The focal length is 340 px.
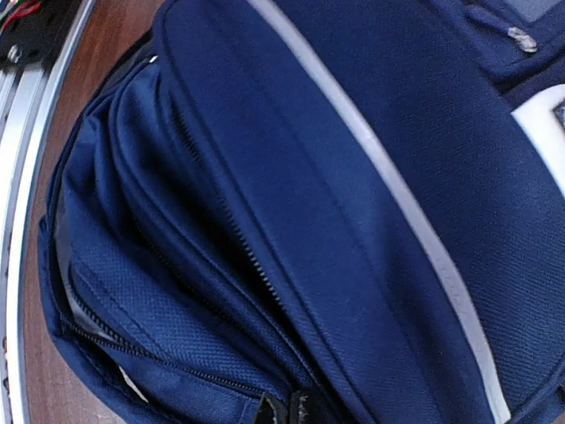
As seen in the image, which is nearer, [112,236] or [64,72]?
[112,236]

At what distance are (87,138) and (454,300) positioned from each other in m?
0.162

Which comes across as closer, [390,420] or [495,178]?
[390,420]

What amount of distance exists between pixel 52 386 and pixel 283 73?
21.8 centimetres

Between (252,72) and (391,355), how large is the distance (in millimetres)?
116

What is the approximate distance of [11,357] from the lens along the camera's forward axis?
15.5cm

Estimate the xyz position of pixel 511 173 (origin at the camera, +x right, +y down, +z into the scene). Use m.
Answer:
(0.105, -0.018, 0.130)

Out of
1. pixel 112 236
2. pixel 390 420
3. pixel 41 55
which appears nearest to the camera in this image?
pixel 390 420

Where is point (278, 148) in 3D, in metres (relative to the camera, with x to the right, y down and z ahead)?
(-0.001, -0.022, 0.118)

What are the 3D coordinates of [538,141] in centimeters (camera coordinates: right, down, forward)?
(13.9, -3.9, 14.4)

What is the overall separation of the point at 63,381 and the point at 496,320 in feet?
0.754

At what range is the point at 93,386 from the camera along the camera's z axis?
0.123 meters

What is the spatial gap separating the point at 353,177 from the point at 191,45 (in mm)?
86

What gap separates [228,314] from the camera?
0.355 ft

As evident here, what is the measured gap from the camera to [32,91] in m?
0.188

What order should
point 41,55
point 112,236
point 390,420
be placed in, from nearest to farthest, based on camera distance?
1. point 390,420
2. point 112,236
3. point 41,55

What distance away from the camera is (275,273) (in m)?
0.105

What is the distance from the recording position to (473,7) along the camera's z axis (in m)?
0.166

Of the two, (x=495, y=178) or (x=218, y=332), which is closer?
(x=218, y=332)

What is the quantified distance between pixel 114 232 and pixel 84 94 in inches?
5.29

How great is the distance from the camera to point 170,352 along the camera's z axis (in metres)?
0.103

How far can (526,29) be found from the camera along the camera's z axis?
0.163 metres

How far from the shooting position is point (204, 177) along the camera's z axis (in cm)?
12.1
